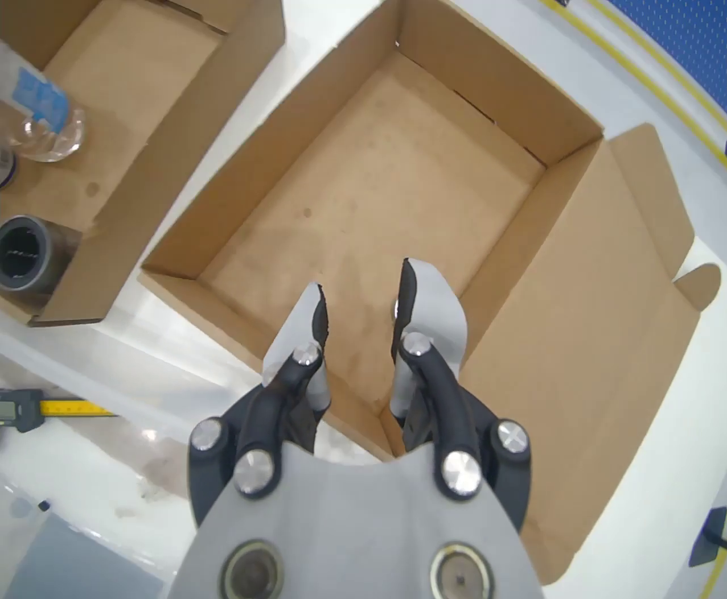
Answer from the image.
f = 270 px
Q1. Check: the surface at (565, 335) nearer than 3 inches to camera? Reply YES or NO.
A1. NO

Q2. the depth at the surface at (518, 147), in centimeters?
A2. It's roughly 27.0 centimeters from the lens.

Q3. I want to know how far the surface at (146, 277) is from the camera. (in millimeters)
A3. About 165 millimeters from the camera.

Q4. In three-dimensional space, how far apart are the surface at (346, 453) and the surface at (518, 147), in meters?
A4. Around 0.346 meters.

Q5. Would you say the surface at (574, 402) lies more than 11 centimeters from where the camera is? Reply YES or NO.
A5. YES

